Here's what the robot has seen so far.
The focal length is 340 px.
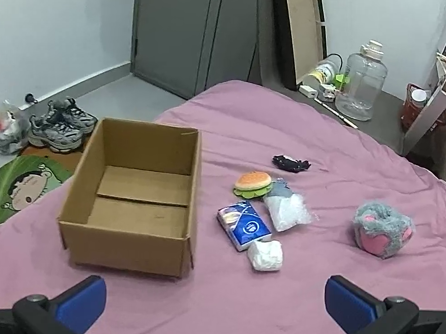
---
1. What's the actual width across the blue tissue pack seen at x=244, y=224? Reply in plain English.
roughly 54mm
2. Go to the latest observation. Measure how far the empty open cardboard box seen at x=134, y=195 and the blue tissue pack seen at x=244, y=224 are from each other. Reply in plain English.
Approximately 167mm.
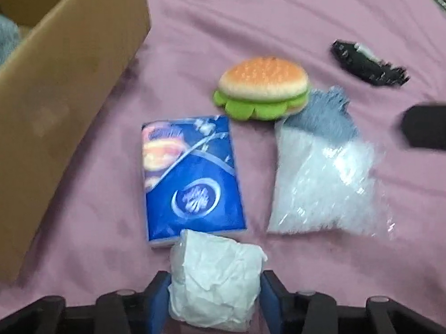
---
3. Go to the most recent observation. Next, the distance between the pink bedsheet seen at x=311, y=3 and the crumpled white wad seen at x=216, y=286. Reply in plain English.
My estimate is 273mm.
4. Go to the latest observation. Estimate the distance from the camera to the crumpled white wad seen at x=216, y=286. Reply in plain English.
Roughly 130mm from the viewpoint.
